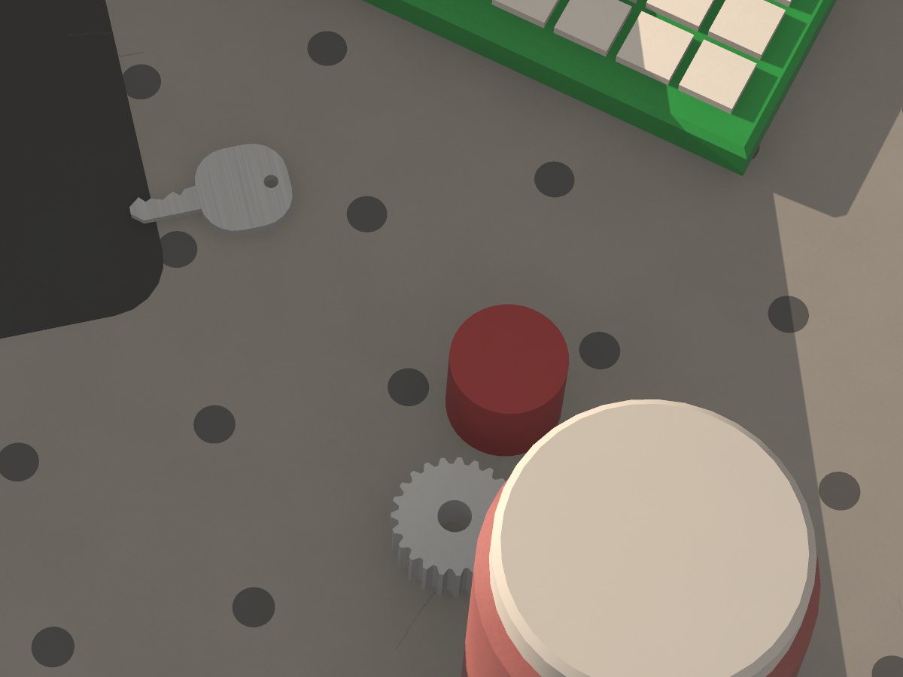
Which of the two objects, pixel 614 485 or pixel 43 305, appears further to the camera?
pixel 43 305

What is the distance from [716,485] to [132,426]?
0.650ft

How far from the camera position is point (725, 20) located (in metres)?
0.983

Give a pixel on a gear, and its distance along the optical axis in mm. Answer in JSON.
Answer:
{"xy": [436, 508], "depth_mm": 922}

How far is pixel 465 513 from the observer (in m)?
0.928

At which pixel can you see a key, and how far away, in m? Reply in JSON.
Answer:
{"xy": [229, 192], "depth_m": 0.971}

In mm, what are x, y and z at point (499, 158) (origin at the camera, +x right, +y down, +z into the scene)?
(13, -50, 982)

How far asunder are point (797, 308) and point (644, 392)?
49 millimetres

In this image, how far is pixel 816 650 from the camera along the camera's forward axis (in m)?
0.926

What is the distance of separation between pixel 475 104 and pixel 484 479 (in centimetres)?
12.0

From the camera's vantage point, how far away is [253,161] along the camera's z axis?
975 millimetres

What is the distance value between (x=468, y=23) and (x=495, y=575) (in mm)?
230

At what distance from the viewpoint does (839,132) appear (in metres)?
0.989

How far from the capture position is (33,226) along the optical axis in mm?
968

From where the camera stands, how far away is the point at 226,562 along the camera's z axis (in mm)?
930

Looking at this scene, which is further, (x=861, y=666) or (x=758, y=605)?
(x=861, y=666)

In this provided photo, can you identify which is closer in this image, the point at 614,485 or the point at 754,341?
the point at 614,485

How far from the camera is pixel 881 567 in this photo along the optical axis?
93.6cm

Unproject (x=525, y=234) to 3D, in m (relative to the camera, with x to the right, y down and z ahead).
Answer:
(0.020, -0.028, 0.973)
